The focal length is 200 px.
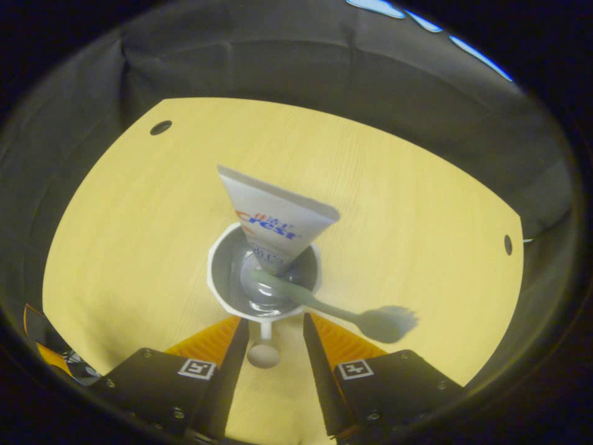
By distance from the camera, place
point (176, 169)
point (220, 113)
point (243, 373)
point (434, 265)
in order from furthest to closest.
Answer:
1. point (220, 113)
2. point (176, 169)
3. point (434, 265)
4. point (243, 373)

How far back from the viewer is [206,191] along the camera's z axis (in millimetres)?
249

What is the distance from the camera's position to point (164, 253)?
0.212 m

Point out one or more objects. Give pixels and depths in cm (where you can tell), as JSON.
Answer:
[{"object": "toothpaste tube", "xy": [275, 219]}, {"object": "white cup", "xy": [229, 290]}, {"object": "wooden desk", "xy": [130, 235], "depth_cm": 21.6}, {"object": "toothbrush", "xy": [340, 312]}]

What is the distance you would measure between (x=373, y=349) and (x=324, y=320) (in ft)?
0.179

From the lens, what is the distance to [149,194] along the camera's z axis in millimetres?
243

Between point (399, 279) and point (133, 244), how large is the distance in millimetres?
368

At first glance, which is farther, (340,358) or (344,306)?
(344,306)

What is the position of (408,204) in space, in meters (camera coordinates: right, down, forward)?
(0.170, -0.031, 0.266)

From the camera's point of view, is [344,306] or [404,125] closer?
[344,306]

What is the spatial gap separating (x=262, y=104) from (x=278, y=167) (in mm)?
206

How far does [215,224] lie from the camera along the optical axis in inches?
9.14

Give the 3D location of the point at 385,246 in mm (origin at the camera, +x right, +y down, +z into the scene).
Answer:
(116, 35, 238)

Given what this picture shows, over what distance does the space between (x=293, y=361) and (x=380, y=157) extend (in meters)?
0.358

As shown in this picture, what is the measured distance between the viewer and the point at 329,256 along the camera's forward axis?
0.228 metres

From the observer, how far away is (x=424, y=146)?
376 mm

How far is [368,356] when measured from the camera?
0.077 m

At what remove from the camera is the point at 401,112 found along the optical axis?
323 millimetres
